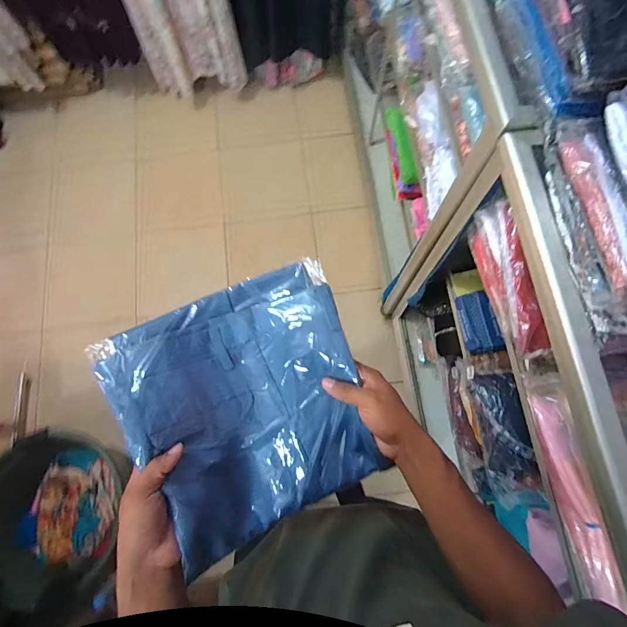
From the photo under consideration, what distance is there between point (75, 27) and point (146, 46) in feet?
0.88

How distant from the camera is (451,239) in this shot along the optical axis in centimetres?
78.7

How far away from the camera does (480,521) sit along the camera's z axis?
1.315ft

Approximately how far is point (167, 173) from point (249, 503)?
1661 mm

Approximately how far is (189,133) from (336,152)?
718 millimetres

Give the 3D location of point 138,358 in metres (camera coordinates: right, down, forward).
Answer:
(-0.204, 0.053, 0.434)

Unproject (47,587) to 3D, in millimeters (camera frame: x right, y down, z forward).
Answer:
(-837, 863, 1174)

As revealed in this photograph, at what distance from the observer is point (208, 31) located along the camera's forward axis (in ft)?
4.96

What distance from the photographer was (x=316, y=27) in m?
1.64

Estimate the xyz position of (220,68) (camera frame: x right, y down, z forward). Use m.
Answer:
(-0.415, -1.087, 1.656)

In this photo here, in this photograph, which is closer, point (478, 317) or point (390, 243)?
point (478, 317)

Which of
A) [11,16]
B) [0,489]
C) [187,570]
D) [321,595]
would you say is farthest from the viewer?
[11,16]

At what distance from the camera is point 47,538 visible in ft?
4.16

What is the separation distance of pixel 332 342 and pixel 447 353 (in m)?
0.73

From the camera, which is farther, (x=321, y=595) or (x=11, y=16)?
(x=11, y=16)

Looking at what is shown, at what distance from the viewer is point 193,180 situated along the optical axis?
1.72 m

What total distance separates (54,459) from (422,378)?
4.376 ft

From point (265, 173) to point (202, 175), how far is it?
0.949 feet

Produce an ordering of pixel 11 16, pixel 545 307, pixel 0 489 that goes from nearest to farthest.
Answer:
pixel 545 307
pixel 0 489
pixel 11 16

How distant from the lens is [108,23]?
1.53m

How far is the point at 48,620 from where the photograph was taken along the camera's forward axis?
1.09 meters

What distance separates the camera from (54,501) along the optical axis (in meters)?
1.30
